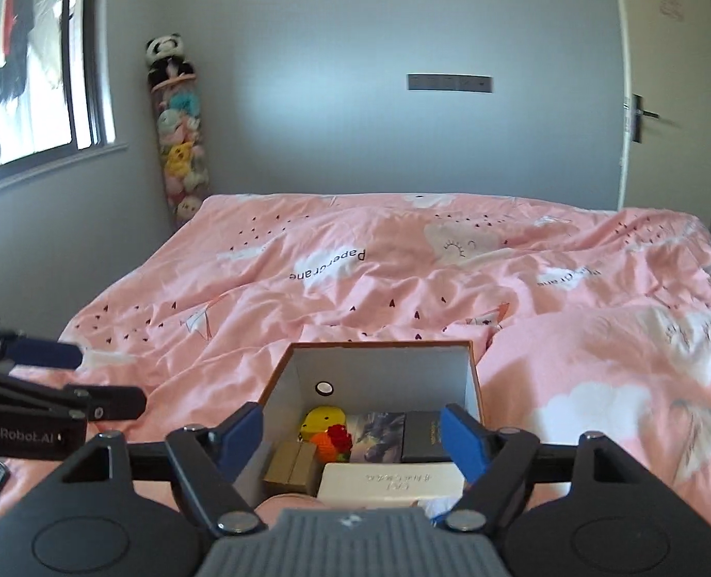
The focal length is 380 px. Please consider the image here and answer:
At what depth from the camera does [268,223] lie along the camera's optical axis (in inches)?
44.04

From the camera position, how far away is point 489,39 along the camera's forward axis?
1.640m

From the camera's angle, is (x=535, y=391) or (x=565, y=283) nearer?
(x=535, y=391)

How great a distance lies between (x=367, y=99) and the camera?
1884mm

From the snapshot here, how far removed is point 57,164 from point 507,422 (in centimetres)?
188.6

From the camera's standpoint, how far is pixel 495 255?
33.92 inches

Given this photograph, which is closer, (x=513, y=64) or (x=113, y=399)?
(x=113, y=399)

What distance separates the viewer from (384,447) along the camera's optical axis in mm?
402

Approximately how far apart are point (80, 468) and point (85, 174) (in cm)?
194.5

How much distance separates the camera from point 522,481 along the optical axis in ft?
0.220

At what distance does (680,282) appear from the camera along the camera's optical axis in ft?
2.108

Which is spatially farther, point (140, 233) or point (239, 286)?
point (140, 233)

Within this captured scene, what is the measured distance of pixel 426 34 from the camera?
167.9cm

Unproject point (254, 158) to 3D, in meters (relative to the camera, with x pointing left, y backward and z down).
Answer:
(0.572, -2.094, -0.751)

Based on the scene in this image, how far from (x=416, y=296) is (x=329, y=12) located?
1.803 metres

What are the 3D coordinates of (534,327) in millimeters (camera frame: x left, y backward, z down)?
(-238, -476, 49)

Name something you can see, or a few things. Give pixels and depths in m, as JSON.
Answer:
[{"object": "rumpled pink duvet", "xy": [386, 291], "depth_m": 0.681}, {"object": "yellow tape measure", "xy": [321, 422], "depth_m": 0.453}]

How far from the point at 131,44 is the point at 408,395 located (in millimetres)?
2301
